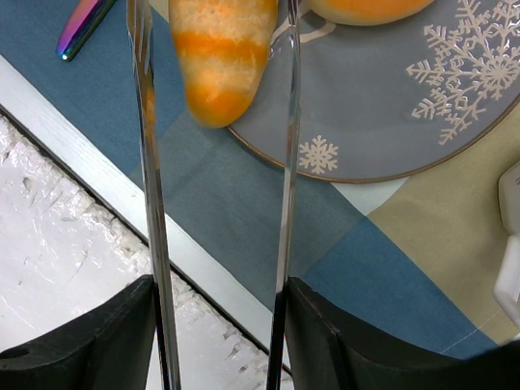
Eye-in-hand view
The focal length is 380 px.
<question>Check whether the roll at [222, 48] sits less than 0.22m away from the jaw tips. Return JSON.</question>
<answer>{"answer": true}</answer>
